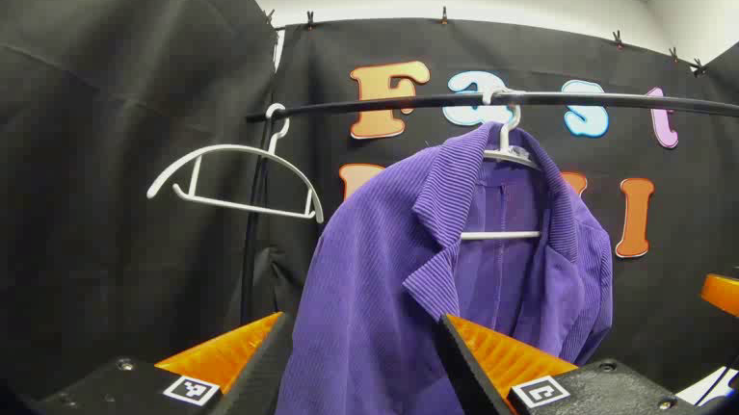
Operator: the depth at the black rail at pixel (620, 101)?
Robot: About 249 millimetres.
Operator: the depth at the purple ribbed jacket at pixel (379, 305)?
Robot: About 212 millimetres.
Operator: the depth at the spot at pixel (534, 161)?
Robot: About 310 millimetres.
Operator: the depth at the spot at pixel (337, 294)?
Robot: About 206 millimetres.
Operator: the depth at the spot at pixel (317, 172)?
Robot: About 993 millimetres.
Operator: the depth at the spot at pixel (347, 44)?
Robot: About 981 millimetres.
